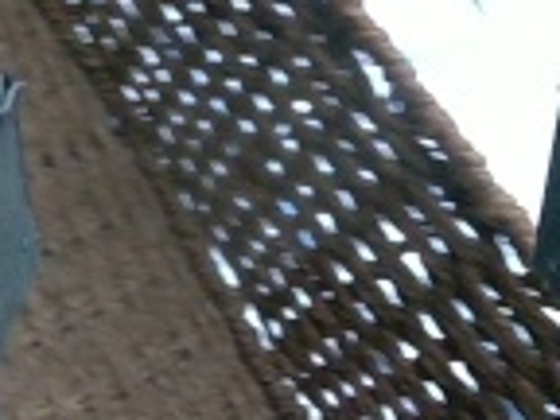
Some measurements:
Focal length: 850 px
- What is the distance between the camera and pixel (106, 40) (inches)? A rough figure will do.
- Its depth is about 12 inches.
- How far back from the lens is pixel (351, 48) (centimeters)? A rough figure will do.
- It's roughly 21 centimeters from the lens.
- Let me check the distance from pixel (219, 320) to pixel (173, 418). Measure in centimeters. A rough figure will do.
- It comes to 4 centimeters.
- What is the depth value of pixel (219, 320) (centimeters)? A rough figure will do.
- Around 28 centimeters.
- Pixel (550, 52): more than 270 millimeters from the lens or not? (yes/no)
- yes
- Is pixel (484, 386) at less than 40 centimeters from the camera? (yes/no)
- yes
